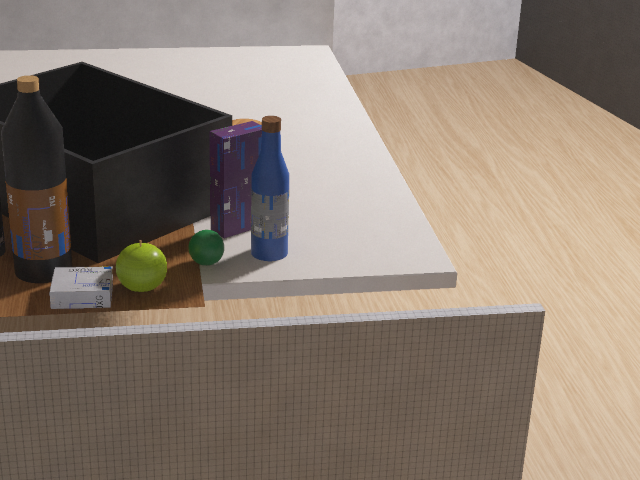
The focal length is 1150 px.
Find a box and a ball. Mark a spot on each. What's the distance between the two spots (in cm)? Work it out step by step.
Box: pixel (81, 287), depth ≈ 168.0 cm
Ball: pixel (206, 247), depth ≈ 178.0 cm
Gap across the image ≈ 18.3 cm
Depth gap = 178.0 - 168.0 = 10.0 cm
Total distance = √(gap across the image² + depth gap²) = √(18.3² + 10.0²) = 20.9 cm
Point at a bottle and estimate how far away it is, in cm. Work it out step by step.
Pixel: (36, 186)
Opposite edges: (27, 75), (43, 282)
Size in the image = √((43 - 27)² + (282 - 75)²) = 208 px
Real size ≈ 31.7 cm
Depth = focal length · real size / size in the image = 1150 · 31.7 / 208 = 175.3 cm
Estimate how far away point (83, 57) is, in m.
2.730
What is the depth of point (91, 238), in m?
1.798
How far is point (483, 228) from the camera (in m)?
3.602
